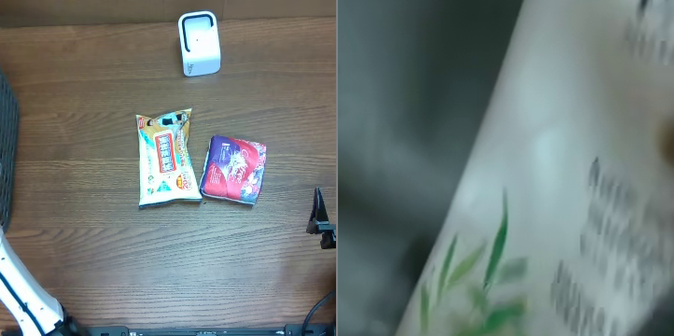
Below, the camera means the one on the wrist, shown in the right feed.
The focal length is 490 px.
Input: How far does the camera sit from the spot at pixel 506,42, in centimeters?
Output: The spot at pixel 506,42 sits about 10.6 centimeters away.
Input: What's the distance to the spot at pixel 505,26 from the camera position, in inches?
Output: The spot at pixel 505,26 sits about 4.1 inches away.
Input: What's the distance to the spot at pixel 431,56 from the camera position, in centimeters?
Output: 11.0 centimeters.
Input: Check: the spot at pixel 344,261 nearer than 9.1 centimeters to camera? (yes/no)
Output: no
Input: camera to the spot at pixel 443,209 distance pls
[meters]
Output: Somewhere near 0.129 meters.
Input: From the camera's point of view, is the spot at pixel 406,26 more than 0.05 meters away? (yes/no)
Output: yes
